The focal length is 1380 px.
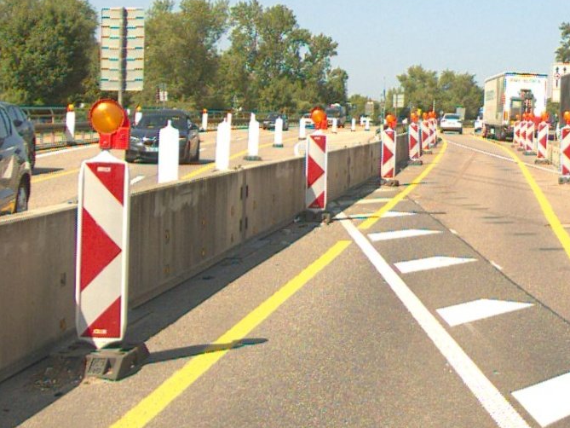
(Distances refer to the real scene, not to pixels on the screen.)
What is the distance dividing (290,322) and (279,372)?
199cm

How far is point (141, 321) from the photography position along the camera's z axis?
33.9 feet

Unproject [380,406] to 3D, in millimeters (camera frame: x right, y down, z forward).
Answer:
(518, 985, 7480)

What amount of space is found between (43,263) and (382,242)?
877 centimetres

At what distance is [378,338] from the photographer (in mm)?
9796

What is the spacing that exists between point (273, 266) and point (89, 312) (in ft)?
18.9

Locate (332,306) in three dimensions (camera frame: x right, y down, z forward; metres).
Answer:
(0.40, 0.72, 11.40)

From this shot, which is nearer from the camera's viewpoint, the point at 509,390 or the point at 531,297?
the point at 509,390

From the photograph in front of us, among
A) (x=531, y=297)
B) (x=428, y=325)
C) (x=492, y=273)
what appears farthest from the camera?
(x=492, y=273)

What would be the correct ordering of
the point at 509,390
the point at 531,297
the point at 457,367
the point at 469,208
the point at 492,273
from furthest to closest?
the point at 469,208
the point at 492,273
the point at 531,297
the point at 457,367
the point at 509,390

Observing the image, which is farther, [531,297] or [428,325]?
[531,297]

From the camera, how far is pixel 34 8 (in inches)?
2974

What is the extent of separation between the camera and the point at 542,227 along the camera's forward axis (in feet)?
63.4

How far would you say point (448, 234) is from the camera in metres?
18.3

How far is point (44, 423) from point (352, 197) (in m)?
19.4

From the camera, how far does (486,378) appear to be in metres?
8.19

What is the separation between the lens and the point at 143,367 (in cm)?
856

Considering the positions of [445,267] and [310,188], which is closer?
[445,267]

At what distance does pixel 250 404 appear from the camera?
751cm

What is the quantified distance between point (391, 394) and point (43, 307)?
7.29 feet

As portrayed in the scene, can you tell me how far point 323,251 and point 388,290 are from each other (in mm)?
3657

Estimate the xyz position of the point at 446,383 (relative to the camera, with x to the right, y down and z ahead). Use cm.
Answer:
(94, 94, 806)

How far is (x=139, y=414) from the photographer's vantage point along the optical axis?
7.21 metres
